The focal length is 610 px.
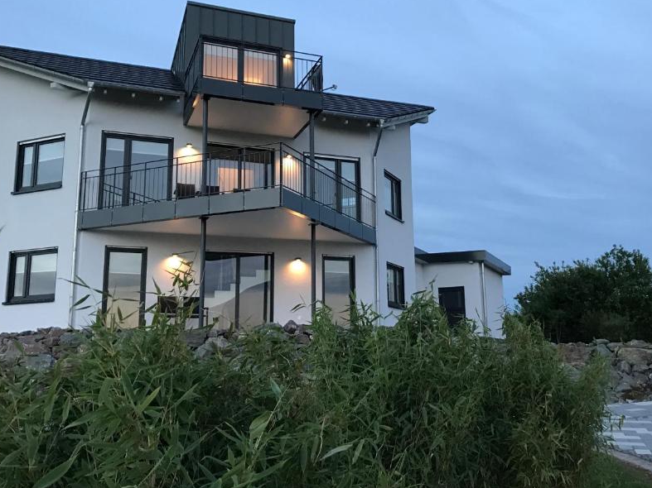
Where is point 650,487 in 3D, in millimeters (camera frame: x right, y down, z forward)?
(3234, 2429, 5960)

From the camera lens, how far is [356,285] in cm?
1644

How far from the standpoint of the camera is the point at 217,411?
2.37 meters

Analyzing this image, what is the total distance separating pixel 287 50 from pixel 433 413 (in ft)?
47.0

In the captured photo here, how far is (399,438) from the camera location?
3.34m

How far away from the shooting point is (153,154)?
1549 centimetres

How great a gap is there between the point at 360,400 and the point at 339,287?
13.8 meters

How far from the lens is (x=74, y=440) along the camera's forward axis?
2.13 m

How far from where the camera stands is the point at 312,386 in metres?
2.89

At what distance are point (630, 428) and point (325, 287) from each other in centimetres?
847

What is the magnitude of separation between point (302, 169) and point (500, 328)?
1087 centimetres

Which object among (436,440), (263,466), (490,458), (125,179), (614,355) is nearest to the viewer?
(263,466)

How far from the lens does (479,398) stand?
3.61m

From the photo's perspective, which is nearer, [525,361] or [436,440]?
[436,440]

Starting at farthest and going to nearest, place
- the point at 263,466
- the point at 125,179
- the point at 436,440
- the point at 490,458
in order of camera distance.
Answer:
the point at 125,179 → the point at 490,458 → the point at 436,440 → the point at 263,466

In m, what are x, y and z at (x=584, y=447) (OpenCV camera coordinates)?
(2.04, 1.61, 4.74)

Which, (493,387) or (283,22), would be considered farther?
(283,22)

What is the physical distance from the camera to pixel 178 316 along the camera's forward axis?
2.42 meters

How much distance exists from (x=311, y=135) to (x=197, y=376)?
1346 centimetres

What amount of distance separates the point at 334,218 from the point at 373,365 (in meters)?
11.6

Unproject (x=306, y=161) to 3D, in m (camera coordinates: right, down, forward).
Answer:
(-0.50, -2.10, 15.54)

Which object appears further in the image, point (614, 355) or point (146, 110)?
point (614, 355)

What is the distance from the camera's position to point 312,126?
1544 centimetres
